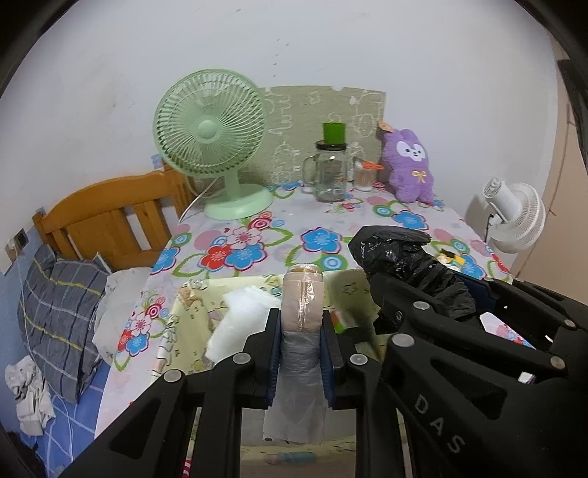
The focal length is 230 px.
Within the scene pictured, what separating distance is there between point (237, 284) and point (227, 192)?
0.376 m

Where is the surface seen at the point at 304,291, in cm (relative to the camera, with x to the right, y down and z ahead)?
(0.4, 1.7, 11.2)

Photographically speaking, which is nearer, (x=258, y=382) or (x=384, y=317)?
(x=258, y=382)

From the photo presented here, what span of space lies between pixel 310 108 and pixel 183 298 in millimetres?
552

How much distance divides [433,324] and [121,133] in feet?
2.634

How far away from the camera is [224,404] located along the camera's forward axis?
0.054m

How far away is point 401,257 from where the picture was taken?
119mm

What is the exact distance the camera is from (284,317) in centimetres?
11.0

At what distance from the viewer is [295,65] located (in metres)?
0.423

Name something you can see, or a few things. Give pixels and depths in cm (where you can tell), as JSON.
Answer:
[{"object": "yellow fabric bin", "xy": [191, 320], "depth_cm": 19.4}, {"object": "beige-and-grey bag roll", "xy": [302, 324], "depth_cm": 10.5}, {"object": "white wall", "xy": [331, 44]}]

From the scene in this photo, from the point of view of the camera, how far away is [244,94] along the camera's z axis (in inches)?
12.08

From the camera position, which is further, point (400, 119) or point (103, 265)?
point (103, 265)

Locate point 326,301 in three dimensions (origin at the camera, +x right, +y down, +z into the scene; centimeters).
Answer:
(2.9, 4.3, 21.6)

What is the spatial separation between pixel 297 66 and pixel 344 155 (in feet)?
0.922

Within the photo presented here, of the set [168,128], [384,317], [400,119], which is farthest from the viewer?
[400,119]

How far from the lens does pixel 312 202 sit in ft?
1.753

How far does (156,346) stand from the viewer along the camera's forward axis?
0.798ft

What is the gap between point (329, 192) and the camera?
510 millimetres
